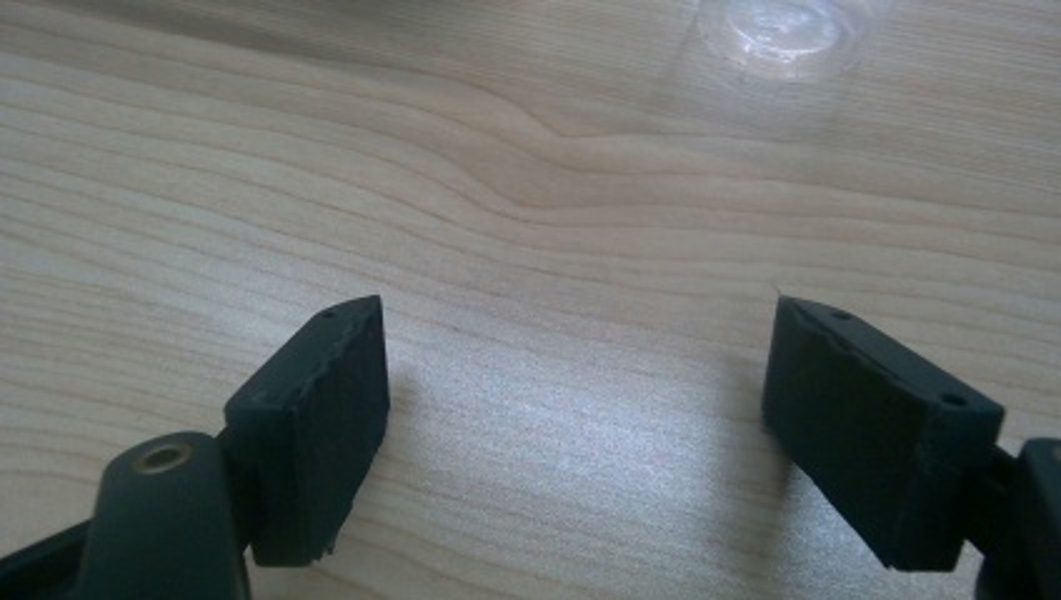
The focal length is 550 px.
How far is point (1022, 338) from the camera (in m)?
0.111
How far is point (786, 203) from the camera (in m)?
0.129
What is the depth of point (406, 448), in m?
0.101
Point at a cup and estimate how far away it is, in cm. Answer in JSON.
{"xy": [794, 41], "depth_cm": 15.7}
